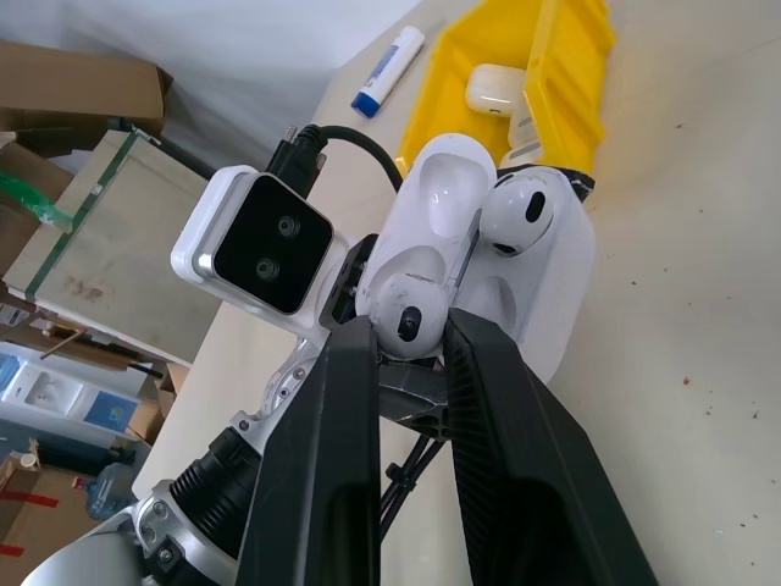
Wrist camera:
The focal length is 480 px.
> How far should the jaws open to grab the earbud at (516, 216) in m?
About 0.018 meters.
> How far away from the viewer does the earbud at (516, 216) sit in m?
Around 0.109 meters.
